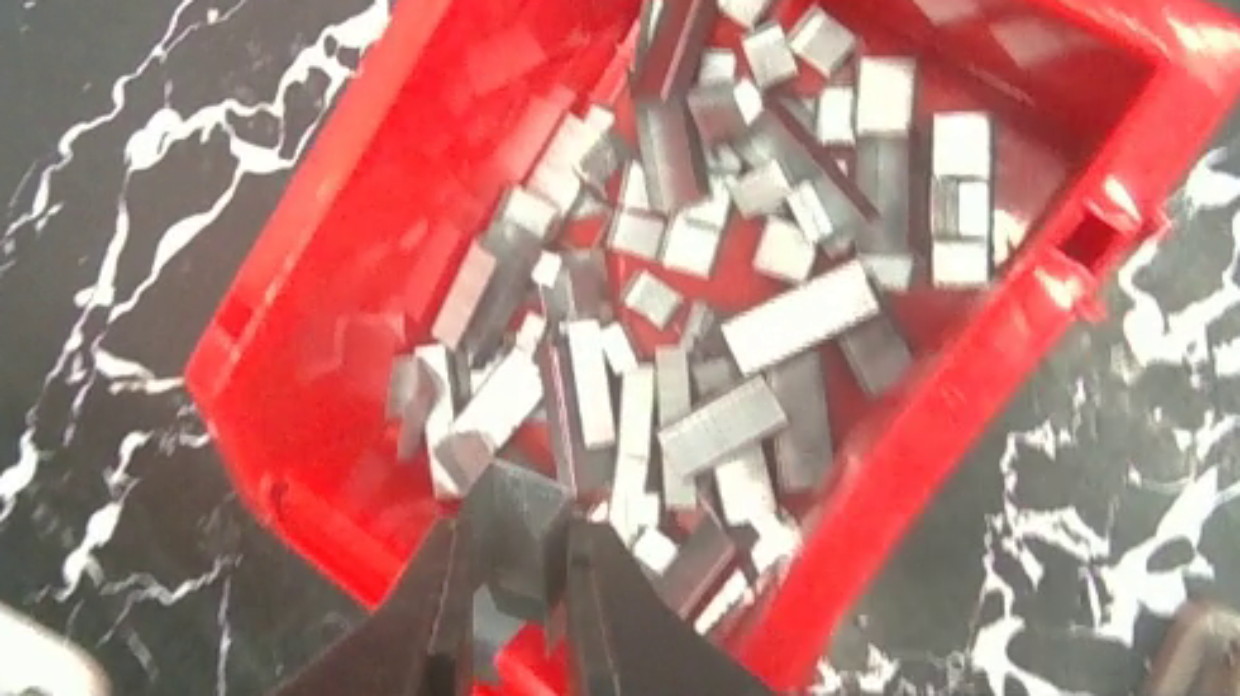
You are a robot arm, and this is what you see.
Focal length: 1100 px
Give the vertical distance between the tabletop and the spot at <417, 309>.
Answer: It's 1.6 cm up.
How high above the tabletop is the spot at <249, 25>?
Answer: It's 0.0 cm up.
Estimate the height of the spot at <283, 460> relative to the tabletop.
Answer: It's 4.6 cm up.
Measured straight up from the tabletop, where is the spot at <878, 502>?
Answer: It's 7.7 cm up.
